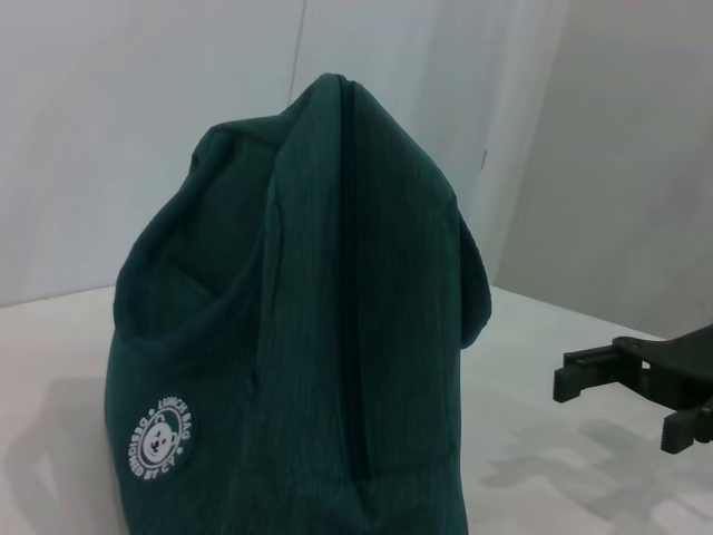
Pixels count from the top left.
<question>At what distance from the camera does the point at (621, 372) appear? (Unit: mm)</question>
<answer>434 millimetres or so.</answer>
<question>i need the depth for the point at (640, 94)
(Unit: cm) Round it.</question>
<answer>It's about 140 centimetres away.</answer>
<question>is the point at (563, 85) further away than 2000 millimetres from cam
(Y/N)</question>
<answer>N</answer>
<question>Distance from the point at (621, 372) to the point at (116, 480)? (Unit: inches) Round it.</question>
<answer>Looks like 12 inches.</answer>
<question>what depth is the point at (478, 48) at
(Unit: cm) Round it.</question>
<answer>That's 111 centimetres.</answer>
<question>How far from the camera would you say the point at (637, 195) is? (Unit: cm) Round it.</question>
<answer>Around 142 centimetres.</answer>
